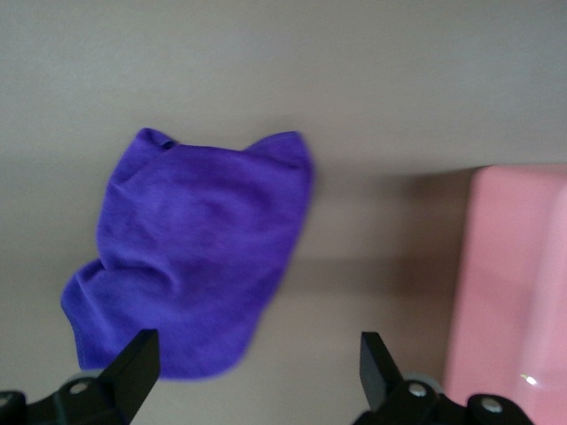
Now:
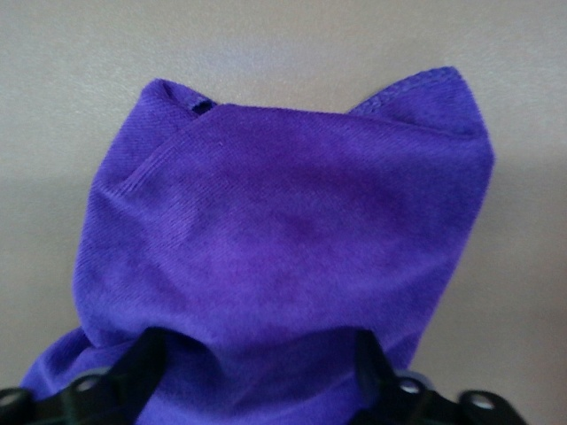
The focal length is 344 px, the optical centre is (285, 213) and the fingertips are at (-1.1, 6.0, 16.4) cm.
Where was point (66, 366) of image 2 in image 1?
[89, 278]
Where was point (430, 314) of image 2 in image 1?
[286, 256]
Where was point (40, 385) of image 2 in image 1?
[76, 288]
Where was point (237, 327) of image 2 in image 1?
[183, 257]
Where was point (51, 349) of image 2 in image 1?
[82, 268]
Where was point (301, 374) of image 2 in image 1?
[218, 287]
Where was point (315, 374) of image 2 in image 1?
[225, 286]
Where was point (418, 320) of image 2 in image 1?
[279, 259]
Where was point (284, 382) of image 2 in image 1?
[209, 291]
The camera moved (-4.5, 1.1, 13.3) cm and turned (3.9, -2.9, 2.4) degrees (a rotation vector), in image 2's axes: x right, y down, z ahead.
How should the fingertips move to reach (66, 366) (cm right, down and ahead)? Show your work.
Match in image 1: (89, 278)
Lens distortion: small
With the camera's turn undone = (89, 278) rotated by (-3.9, 2.9, -2.4) degrees = (112, 308)
Disparity in y = 308 - 366 = -58 px
Pixels from centre = 308 - 213 = 95 px
Depth = (focal length * move down - pixels from centre * move ahead) / disparity = (344 * 1.1 - 95 * 13.3) / (-58) = (378.4 - 1263.5) / (-58) = -885.1 / (-58) = 15.3 cm
Right of the camera = (x - centre x) * depth / focal length = (66 - 285) * 15.3 / 344 = -9.7 cm
Down from the camera = (y - centre y) * depth / focal length = (366 - 213) * 15.3 / 344 = 6.8 cm
From the fingertips = (right, down, depth) - fingertips = (-9.7, 6.8, 15.3) - (-1.1, 6.0, 16.4) = (-8.6, 0.8, -1.1) cm
Between the fingers? no
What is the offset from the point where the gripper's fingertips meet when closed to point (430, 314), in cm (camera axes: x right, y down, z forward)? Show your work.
Match in image 1: (286, 256)
Lens distortion: small
With the camera's turn undone = (286, 256) rotated by (-3.9, 2.9, -2.4) degrees = (306, 280)
Disparity in x = 306 - 430 = -124 px
Pixels from centre = 306 - 285 = 21 px
Depth = (focal length * move right - pixels from centre * move ahead) / disparity = (344 * (-4.5) - 21 * 13.3) / (-124) = (-1548 - 279.3) / (-124) = -1827.3 / (-124) = 14.7 cm
Right of the camera = (x - centre x) * depth / focal length = (430 - 285) * 14.7 / 344 = 6.2 cm
Down from the camera = (y - centre y) * depth / focal length = (314 - 213) * 14.7 / 344 = 4.3 cm
From the fingertips = (right, down, depth) - fingertips = (6.2, 4.3, 14.7) - (-1.1, 6.0, 16.4) = (7.3, -1.7, -1.7) cm
Between the fingers? no
